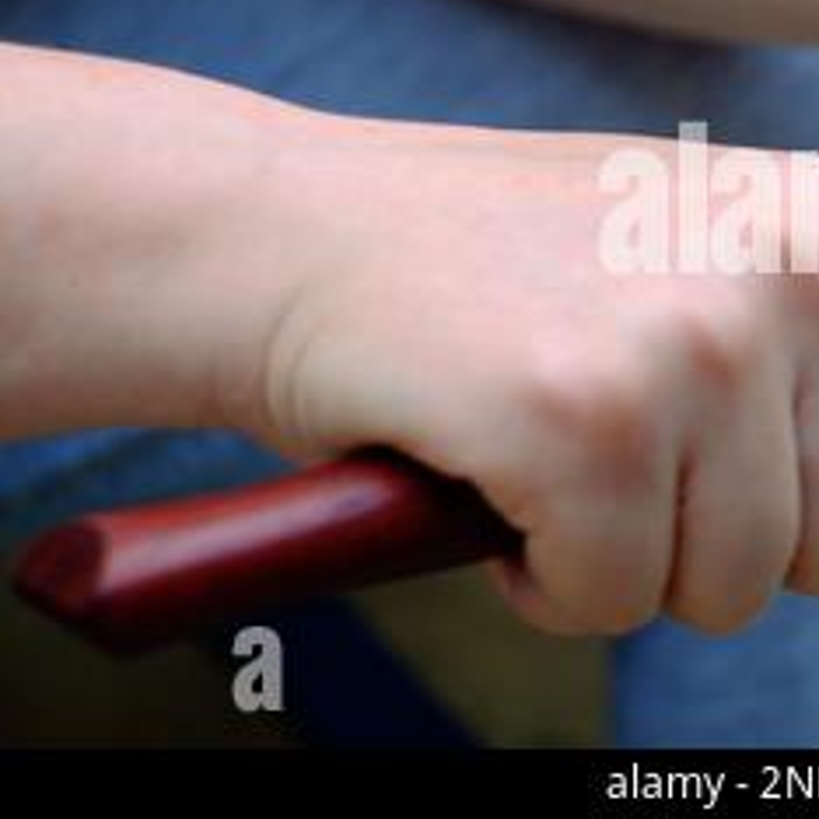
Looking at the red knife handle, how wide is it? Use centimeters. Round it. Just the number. 2
